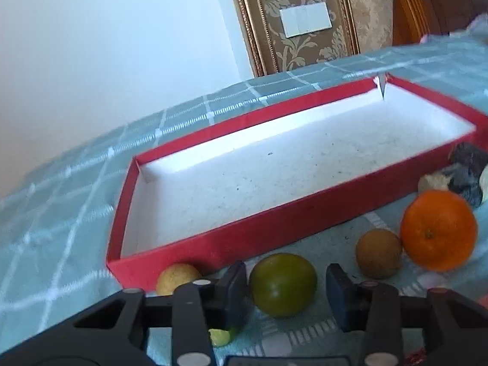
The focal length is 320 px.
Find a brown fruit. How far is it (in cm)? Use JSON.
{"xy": [378, 248], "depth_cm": 15.9}
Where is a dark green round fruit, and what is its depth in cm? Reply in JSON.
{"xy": [283, 281], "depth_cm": 13.9}
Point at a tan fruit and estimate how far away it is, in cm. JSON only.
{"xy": [181, 273], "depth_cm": 16.7}
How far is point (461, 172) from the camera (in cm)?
17.7
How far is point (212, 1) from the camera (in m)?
0.776
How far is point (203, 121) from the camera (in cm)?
48.2
